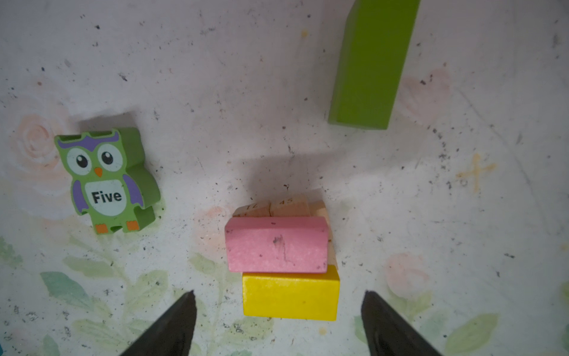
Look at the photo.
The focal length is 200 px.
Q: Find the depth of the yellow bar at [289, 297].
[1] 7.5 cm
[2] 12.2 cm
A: 2
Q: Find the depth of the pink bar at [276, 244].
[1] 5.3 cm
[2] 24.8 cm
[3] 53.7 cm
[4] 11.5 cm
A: 4
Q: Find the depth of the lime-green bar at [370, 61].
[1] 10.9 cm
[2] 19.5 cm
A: 1
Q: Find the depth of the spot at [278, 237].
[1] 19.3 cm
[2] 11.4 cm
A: 2
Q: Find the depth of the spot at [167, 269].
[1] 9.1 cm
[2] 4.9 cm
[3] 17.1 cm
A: 3
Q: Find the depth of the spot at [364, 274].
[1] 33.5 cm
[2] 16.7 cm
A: 2
